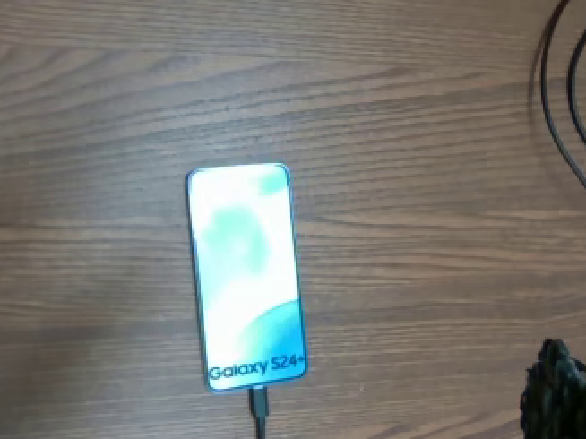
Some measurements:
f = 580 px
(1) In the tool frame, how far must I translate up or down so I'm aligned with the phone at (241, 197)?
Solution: Down: 5.1 in.
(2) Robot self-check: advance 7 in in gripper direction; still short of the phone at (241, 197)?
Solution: Yes.
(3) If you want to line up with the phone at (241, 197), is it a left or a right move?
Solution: Left.
